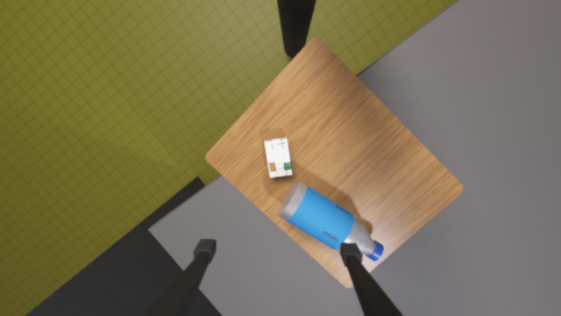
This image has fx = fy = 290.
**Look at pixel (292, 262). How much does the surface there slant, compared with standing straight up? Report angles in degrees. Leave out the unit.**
90

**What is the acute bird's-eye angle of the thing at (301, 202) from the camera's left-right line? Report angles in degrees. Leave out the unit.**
32

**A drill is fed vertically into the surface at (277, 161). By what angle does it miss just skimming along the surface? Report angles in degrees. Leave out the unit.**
90

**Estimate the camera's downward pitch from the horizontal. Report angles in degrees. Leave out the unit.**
79

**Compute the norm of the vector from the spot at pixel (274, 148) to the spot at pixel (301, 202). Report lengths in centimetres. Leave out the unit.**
9.5

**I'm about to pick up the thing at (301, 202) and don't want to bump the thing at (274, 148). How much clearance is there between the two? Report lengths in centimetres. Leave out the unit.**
1.3

